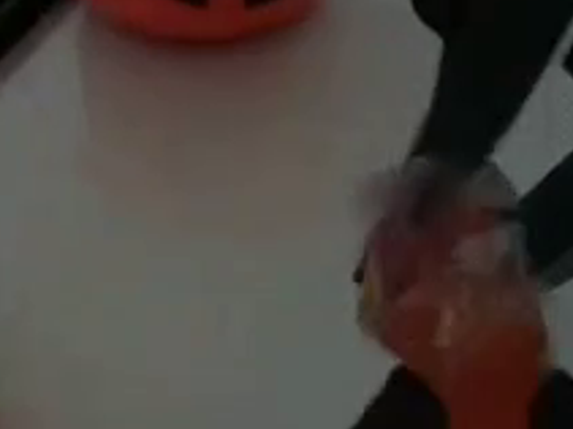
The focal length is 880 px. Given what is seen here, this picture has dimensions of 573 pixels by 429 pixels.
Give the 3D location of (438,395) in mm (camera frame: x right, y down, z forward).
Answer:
(17, 19, 93)

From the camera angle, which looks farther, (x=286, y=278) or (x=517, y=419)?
(x=286, y=278)

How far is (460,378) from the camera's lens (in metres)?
0.10

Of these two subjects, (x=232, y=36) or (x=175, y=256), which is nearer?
(x=175, y=256)

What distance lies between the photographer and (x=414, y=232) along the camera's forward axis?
0.348ft

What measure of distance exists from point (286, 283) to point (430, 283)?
25.4cm

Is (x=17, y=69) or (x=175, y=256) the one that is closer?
(x=175, y=256)

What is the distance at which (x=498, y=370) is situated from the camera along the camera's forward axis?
96mm

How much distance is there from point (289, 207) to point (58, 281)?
0.322 feet

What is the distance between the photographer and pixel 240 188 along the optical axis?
1.297ft

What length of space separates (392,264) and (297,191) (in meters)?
0.29

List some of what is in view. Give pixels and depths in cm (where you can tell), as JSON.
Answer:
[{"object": "crinkled clear wrapper", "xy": [422, 207]}, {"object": "small orange-red wrapped candy", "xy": [463, 338], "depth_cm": 9.7}]

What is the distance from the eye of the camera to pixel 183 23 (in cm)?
44.9

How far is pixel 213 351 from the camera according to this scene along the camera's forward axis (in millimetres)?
331

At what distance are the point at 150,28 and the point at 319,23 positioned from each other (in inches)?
3.60

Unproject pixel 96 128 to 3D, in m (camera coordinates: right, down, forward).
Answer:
(-0.086, -0.039, 0.428)

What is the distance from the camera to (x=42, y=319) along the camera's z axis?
0.35 m

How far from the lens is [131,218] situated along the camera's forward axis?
38.3 centimetres
